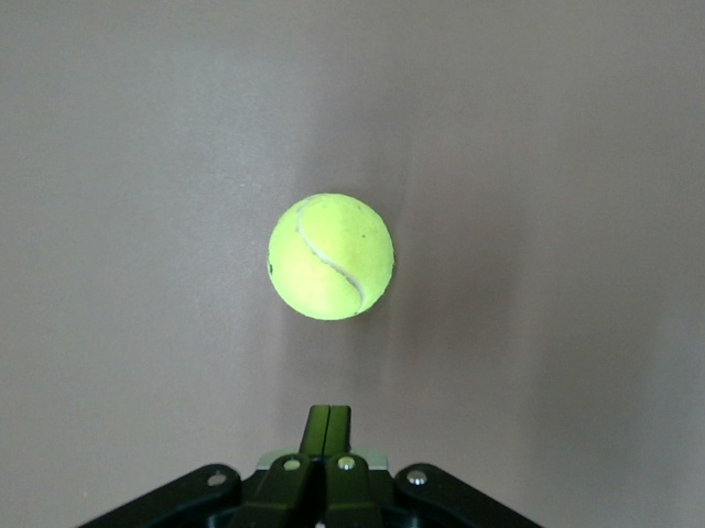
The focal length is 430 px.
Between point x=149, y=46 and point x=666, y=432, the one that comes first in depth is point x=149, y=46.
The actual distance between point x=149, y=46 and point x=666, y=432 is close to 0.40 m.
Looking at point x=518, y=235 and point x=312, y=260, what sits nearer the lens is point x=312, y=260.
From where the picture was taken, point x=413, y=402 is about 0.27 m away.
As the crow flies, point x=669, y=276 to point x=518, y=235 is 0.11 m.
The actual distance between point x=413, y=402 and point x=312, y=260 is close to 0.12 m.
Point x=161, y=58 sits 0.24 m from the camera.
